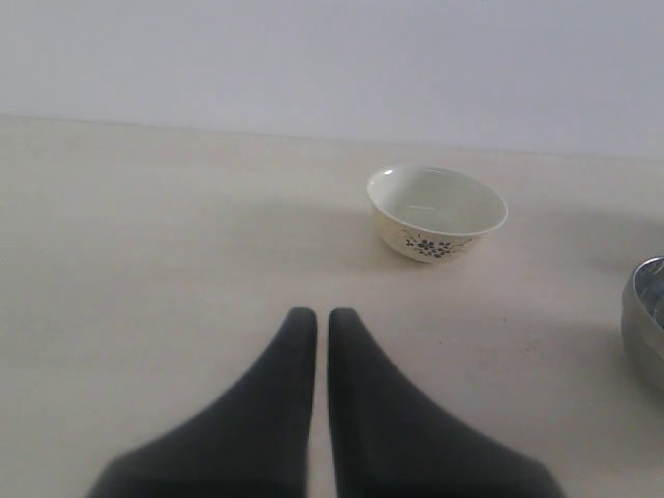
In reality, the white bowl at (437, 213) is 114 millimeters wide.
